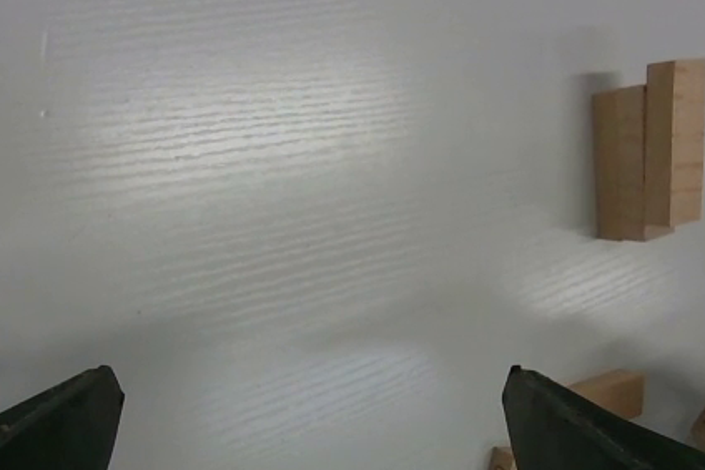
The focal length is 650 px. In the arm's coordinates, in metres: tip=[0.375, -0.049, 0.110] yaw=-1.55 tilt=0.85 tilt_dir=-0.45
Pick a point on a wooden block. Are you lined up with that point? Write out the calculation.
Wooden block: pixel (675, 98)
Going straight down, the gripper lands at: (186, 320)
Gap right in the image ≈ 0.214 m
Gap up in the image ≈ 0.090 m
Image right, in the arm's axes = (cos(yaw), sin(yaw)) = (cos(-1.55), sin(-1.55)) = (0.021, -1.000)
Image up, in the arm's axes = (-sin(yaw), cos(yaw)) = (1.000, 0.021)
Move = gap right × image right + gap up × image up = 0.214 × (0.021, -1.000) + 0.090 × (1.000, 0.021) = (0.094, -0.212) m
New position = tip + move = (0.375, -0.049) + (0.094, -0.212) = (0.469, -0.261) m
Length of the move = √(0.094² + (-0.212)²) = 0.232 m
Lined up (within 0.02 m)? 0.232 ≥ 0.02, so no
